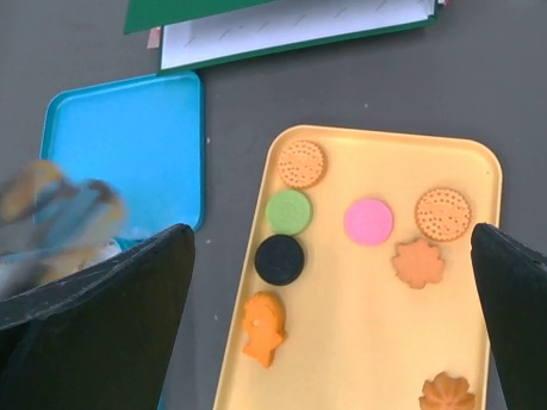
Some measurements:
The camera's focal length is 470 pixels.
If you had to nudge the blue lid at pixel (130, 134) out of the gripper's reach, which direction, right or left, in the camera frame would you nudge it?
Left.
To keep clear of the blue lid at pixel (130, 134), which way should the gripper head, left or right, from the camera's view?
Right.
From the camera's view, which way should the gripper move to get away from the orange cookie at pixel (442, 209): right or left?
Left.
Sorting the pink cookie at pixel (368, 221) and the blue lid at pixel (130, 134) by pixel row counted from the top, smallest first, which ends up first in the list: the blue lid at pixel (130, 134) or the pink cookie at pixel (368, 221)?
The blue lid.
